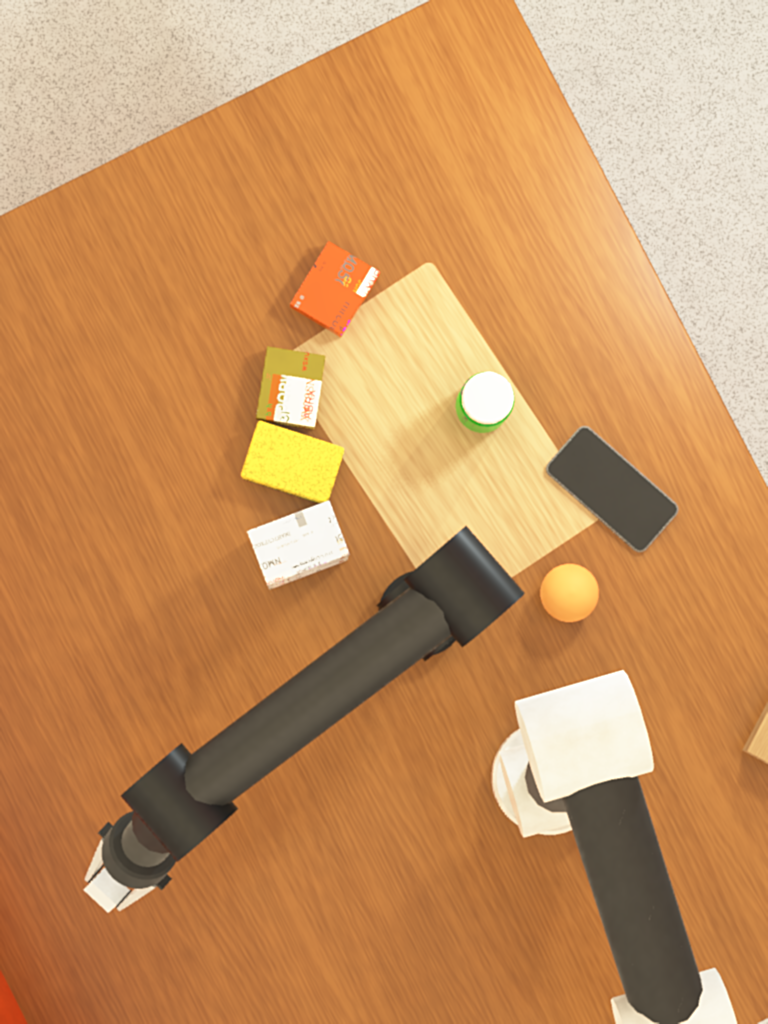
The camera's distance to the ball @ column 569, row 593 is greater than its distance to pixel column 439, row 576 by 0.6 metres.
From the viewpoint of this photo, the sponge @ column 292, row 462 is 3.2 metres away.
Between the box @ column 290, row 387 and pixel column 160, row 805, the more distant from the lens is the box @ column 290, row 387.
